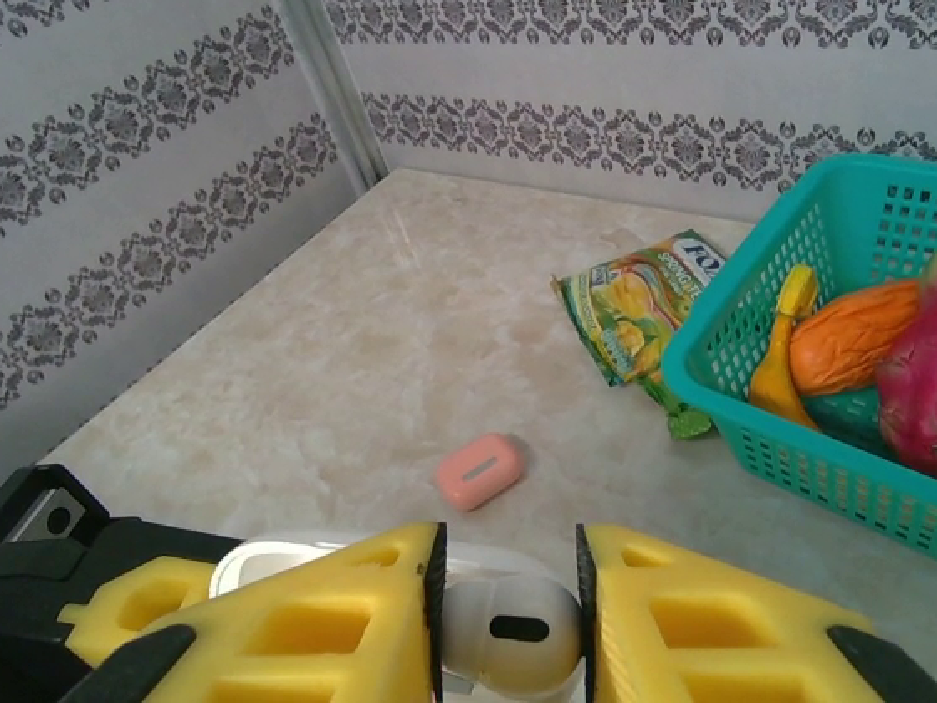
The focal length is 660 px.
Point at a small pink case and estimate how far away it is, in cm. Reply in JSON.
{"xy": [486, 467], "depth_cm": 45.6}
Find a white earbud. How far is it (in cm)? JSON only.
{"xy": [512, 628], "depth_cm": 8.2}
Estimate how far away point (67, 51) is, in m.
0.60
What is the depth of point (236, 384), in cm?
62.3
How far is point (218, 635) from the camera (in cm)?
6.2
